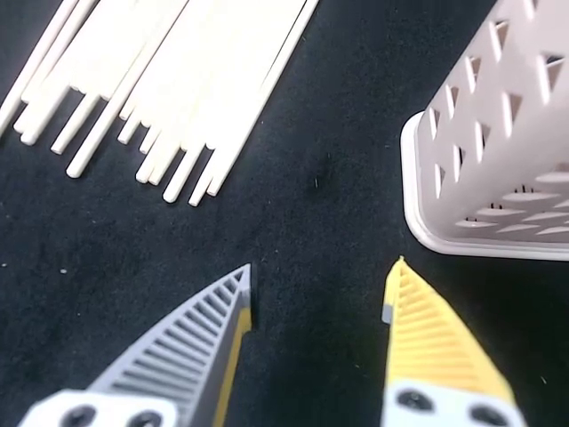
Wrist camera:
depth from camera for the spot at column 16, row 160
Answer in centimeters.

18.2 cm

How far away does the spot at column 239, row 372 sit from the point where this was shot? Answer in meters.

0.159 m

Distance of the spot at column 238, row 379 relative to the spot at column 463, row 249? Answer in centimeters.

10.9 cm

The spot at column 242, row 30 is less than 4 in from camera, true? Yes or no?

no

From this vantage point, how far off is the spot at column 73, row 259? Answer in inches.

6.7 in

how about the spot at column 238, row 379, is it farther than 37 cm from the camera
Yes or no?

no

